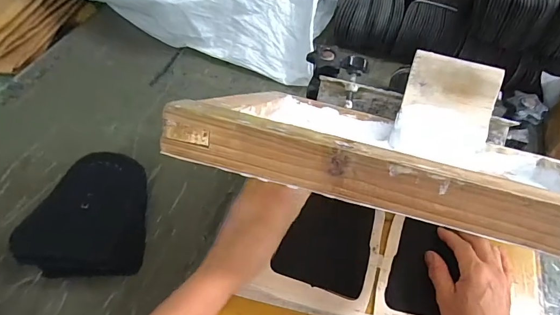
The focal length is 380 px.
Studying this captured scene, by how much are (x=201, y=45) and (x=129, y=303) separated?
17.17 inches

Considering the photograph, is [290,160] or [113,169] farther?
[113,169]

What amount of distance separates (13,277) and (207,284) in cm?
26.9

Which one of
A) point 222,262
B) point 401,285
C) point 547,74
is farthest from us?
point 547,74

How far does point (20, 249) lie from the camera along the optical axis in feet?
1.40

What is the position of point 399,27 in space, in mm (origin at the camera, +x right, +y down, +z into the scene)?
(212, -228, 657)

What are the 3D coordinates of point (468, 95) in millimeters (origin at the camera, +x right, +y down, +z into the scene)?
(209, -68, 399)

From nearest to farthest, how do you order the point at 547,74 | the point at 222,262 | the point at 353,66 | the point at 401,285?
the point at 222,262 → the point at 401,285 → the point at 353,66 → the point at 547,74

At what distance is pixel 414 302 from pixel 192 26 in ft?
1.73

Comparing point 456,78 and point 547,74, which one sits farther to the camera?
point 547,74

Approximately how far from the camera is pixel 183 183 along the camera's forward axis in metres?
0.54

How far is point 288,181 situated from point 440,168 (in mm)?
91

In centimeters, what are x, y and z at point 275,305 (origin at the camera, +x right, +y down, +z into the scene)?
(-0.3, 15.1, 38.7)

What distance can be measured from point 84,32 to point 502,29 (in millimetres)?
712

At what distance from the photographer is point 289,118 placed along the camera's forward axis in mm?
452

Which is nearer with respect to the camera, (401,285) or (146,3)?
(401,285)

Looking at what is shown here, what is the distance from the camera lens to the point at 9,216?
1.684 feet

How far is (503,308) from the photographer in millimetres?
331

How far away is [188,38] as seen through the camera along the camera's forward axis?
67.0cm

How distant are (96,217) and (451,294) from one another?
39.2cm

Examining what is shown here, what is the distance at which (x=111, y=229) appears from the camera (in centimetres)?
45.1

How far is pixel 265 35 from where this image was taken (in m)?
0.65

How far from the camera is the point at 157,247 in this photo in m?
0.48
